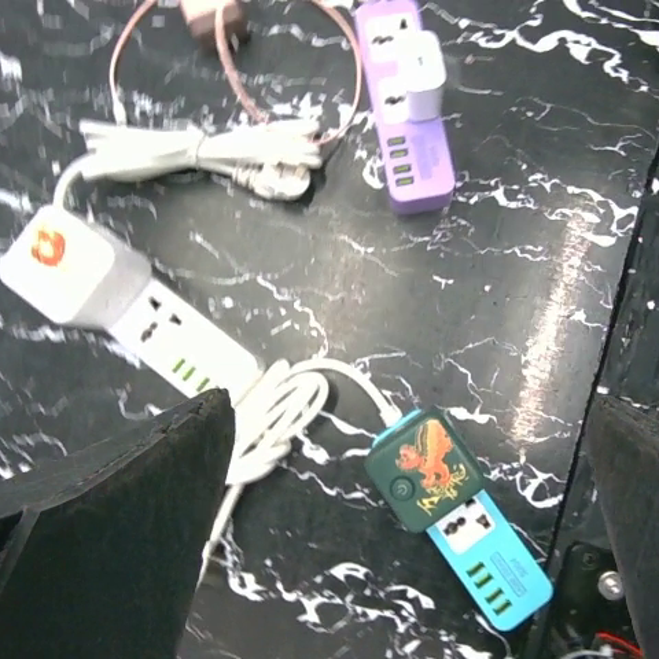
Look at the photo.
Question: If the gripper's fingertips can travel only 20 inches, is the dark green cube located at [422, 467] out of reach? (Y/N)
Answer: N

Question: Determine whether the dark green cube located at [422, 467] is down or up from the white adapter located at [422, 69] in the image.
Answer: down

